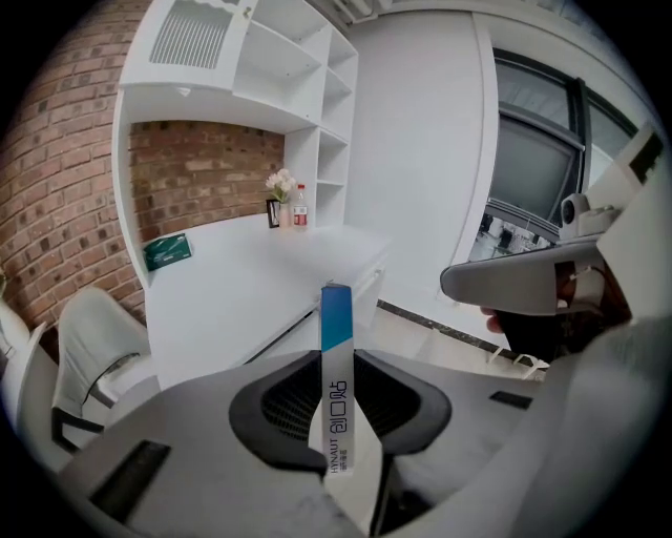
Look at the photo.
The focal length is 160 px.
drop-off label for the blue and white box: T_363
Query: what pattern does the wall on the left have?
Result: rows of reddish bricks
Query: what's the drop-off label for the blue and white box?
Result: the drop-off label is T_363.
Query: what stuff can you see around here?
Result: desk, shelves, chair, flowers, bottle, green box, blue and white box, window
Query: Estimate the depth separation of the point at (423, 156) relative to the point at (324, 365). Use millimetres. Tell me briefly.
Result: Looks like 740 millimeters.
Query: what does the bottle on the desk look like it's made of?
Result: clear plastic
